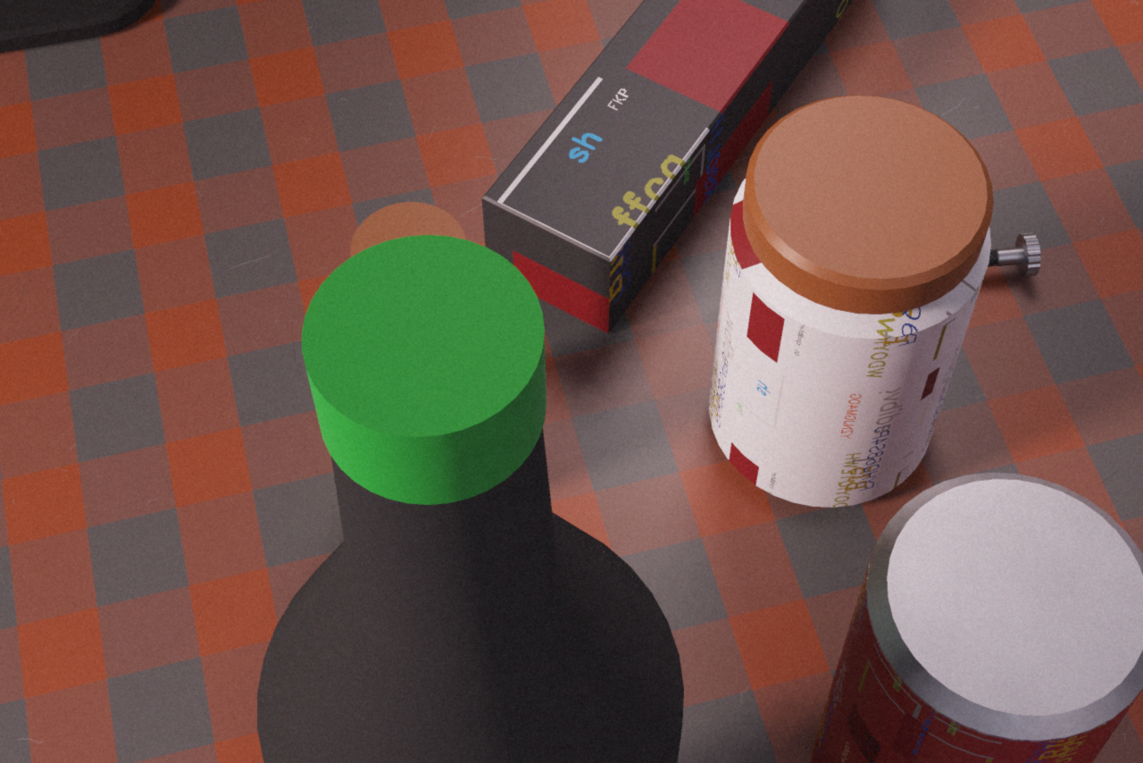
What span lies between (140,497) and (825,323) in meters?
0.223

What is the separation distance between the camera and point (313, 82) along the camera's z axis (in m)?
0.640

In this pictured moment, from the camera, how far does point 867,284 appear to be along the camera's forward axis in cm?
44.9

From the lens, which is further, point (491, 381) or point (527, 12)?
point (527, 12)

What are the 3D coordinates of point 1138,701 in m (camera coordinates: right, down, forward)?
(0.163, 0.092, 0.514)

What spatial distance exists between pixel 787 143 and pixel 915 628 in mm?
142

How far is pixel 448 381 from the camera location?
8.53 inches

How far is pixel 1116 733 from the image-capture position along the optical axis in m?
0.509

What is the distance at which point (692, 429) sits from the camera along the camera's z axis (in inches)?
22.16

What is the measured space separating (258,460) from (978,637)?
25.1 centimetres

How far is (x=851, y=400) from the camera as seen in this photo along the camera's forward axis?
1.605ft

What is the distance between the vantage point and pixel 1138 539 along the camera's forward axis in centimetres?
54.2

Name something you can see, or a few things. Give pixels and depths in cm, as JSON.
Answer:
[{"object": "bolt", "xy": [1019, 255], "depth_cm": 58.7}]

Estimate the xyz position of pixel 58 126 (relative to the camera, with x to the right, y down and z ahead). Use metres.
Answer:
(-0.181, -0.090, 0.630)

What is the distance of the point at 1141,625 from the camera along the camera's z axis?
1.292ft

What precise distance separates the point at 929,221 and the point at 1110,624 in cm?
11.8

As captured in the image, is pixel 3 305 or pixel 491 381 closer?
pixel 491 381

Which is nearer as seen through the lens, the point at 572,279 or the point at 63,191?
the point at 572,279
